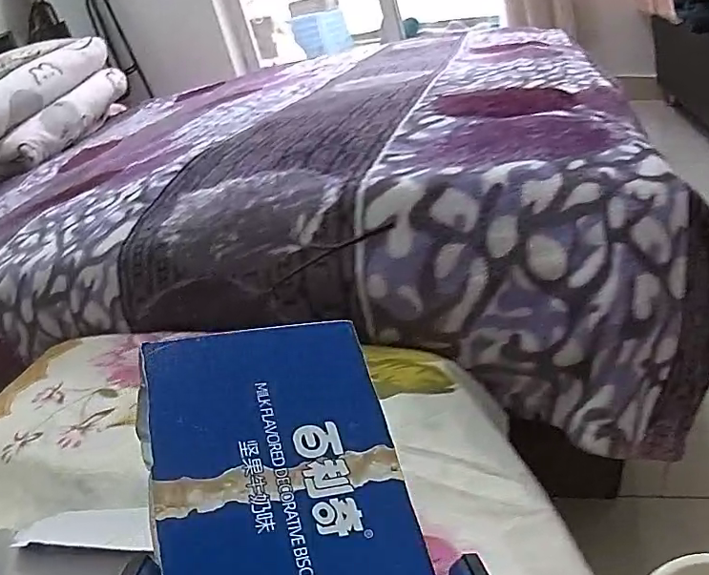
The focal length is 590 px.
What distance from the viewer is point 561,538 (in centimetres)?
29.0

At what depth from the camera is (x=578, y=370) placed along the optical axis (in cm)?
42.7

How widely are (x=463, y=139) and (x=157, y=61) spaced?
8.039ft

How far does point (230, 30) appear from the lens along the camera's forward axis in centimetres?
250.1

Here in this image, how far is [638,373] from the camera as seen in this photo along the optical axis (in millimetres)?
406

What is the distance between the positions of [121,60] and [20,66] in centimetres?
107.3

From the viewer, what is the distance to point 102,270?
1.938 feet

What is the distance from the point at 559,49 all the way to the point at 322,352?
3.859ft

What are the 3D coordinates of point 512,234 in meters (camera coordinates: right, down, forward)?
(0.124, -0.045, 0.453)

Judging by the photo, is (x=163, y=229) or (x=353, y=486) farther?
(x=163, y=229)

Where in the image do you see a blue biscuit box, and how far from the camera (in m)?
(300,544), 0.106 m

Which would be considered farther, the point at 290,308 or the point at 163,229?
the point at 163,229

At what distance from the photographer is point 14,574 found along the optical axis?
29.2 cm

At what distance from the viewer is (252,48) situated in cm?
256.3

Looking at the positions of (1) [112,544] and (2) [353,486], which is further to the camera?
(1) [112,544]

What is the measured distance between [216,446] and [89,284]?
0.545m

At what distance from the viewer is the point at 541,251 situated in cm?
44.4

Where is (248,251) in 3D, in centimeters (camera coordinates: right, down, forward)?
(-9.5, -3.4, 53.0)
